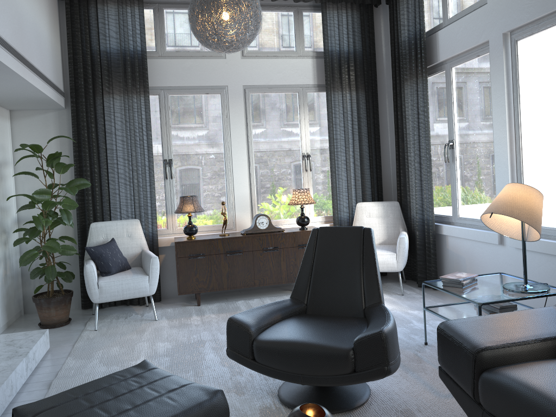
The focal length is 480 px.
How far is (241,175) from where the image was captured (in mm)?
4914

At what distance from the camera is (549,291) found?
2.66 m

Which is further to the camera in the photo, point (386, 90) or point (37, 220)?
point (386, 90)

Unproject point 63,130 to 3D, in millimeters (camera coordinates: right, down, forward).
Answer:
(-2022, -557, 4530)

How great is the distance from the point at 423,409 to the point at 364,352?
1.56 ft

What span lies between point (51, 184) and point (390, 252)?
301 centimetres

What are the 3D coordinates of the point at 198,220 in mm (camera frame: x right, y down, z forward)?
(-801, 317, 4842)

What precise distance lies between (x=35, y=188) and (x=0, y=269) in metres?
0.85

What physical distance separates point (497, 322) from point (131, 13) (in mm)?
4042

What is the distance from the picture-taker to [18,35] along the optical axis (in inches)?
124

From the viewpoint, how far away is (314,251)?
286cm

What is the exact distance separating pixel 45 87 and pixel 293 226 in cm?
262

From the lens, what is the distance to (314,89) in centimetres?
507

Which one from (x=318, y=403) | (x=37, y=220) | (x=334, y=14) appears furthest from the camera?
(x=334, y=14)

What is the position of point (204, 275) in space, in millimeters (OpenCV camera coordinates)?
(-660, 781, 4350)

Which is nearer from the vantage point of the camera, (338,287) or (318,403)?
(318,403)

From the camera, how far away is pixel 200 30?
3.22 metres

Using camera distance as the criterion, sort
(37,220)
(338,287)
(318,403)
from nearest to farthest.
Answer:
1. (318,403)
2. (338,287)
3. (37,220)

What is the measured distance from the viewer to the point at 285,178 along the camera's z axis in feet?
16.5

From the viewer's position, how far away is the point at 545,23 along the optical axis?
3158 mm

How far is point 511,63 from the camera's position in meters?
3.54

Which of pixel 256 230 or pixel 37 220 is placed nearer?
pixel 37 220

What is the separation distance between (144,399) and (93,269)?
2341 mm
